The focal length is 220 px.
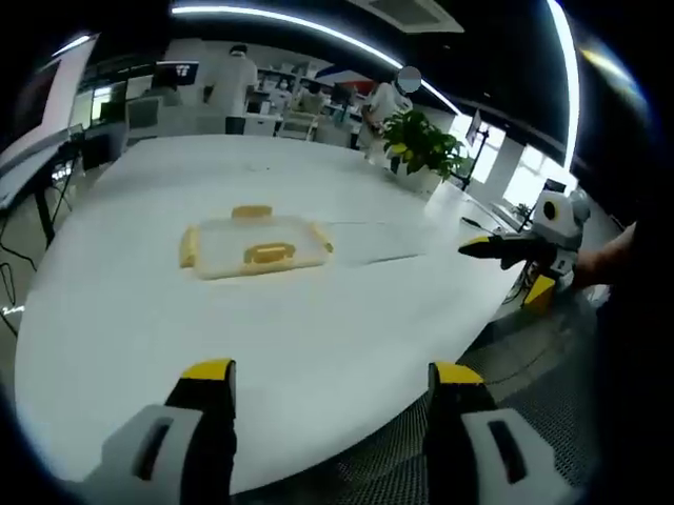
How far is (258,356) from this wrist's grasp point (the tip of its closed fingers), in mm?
85

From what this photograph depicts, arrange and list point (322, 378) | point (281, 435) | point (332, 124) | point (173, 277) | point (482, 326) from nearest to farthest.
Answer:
point (281, 435) → point (322, 378) → point (173, 277) → point (482, 326) → point (332, 124)

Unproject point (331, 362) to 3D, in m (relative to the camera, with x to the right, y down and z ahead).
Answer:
(-0.003, 0.093, 0.189)

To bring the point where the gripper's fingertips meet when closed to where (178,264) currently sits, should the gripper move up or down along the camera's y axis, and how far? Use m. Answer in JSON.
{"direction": "up", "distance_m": 0.046}

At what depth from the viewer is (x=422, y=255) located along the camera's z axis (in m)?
0.411

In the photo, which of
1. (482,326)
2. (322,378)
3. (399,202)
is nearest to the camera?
(322,378)

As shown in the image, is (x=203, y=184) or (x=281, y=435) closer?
(x=281, y=435)

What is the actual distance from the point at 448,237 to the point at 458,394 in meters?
0.554

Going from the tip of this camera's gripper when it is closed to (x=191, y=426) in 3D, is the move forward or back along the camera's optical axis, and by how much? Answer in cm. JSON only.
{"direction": "back", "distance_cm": 7.7}

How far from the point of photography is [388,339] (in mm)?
229

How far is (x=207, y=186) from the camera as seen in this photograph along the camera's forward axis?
384 millimetres

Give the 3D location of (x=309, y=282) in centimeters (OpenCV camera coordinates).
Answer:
(-3.0, 2.6, 26.3)

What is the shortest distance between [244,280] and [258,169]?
1.331 ft

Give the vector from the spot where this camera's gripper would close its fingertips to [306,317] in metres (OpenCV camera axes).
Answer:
(-0.025, 0.007, 0.098)

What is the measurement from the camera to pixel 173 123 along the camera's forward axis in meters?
0.833

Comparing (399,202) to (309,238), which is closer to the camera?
(309,238)

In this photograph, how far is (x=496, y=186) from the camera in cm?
413.8

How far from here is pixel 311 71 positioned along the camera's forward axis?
156.69 inches

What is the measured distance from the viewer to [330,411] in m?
0.151

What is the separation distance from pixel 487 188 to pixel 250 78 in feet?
17.738

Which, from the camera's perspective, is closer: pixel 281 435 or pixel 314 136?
pixel 281 435

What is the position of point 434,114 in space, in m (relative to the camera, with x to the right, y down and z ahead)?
(2.836, -4.148, 4.831)

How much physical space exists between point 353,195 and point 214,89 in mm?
2541

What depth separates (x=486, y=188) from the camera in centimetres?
438.0

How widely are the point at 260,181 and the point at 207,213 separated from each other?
187 millimetres

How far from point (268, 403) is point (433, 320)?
229mm

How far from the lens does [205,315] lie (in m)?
0.183
